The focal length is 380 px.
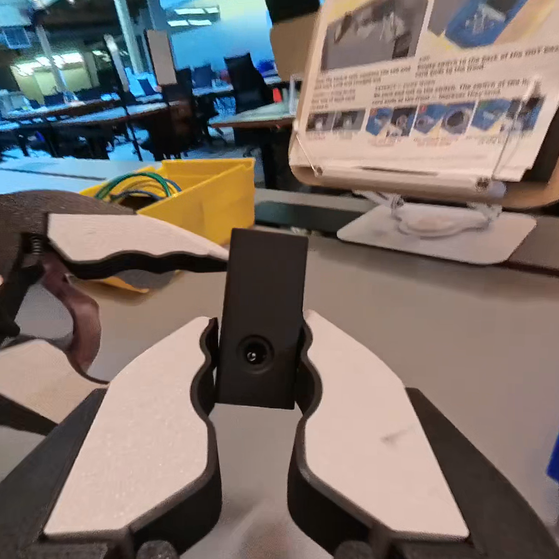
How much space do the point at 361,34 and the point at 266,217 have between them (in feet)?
0.980

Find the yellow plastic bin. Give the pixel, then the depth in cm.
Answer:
(208, 201), 57.2 cm

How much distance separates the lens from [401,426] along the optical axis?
0.080 metres

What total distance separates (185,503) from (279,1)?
7.381ft

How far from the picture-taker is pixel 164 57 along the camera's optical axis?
308.9 centimetres

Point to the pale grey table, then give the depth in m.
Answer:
(442,355), 0.333 m

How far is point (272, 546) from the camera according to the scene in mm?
197

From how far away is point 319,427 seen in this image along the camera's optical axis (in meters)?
0.079

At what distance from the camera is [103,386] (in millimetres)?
153

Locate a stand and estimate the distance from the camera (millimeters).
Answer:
(439, 234), 544 millimeters

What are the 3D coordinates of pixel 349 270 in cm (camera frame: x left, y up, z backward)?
(-8.4, 0.4, -49.6)

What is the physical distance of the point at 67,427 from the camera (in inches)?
2.94

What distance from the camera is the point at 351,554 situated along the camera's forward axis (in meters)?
0.054

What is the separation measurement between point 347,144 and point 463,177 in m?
0.151

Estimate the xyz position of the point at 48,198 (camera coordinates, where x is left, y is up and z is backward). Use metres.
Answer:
(0.111, 0.037, -0.186)

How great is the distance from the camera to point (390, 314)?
1.314ft
